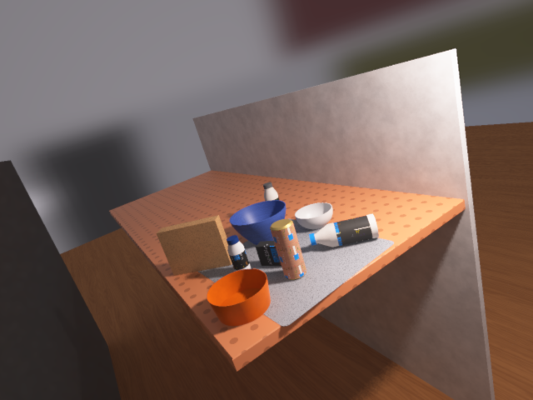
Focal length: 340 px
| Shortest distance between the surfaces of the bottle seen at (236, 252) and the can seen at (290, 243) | 4 inches |
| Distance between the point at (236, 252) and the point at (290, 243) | 7 inches |
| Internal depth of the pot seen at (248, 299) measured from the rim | 2 inches |
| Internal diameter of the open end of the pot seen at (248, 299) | 5 inches |
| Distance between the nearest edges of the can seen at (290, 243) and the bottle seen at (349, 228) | 3 inches |
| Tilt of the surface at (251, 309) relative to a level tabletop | 82 deg |
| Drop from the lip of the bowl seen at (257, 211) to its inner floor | 3 inches |
